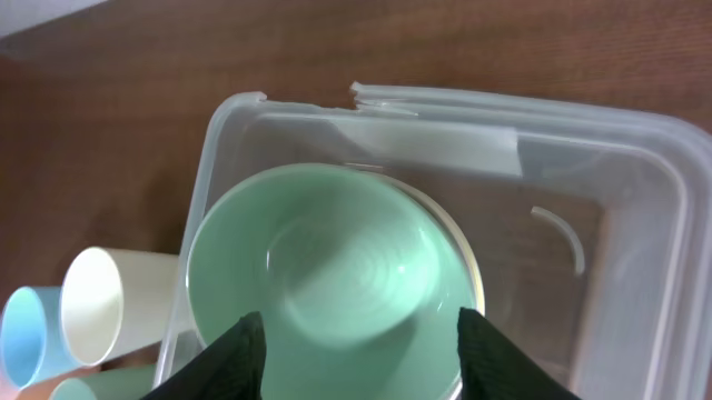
- If the next step is grabbing the blue cup at pixel (38, 360), which way, left or right in the camera image, should the gripper head? Return JSON.
- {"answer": "left"}
- Cropping away the half of the image with the part of the container at pixel (503, 155), which half would be kept, left or right? Return JSON.
- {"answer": "left"}
- To place a caption next to the blue cup at pixel (38, 360) outside the gap between the blue cup at pixel (38, 360) and the gripper, should it sit to the right or left of the blue cup at pixel (38, 360)? Return JSON.
- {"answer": "left"}
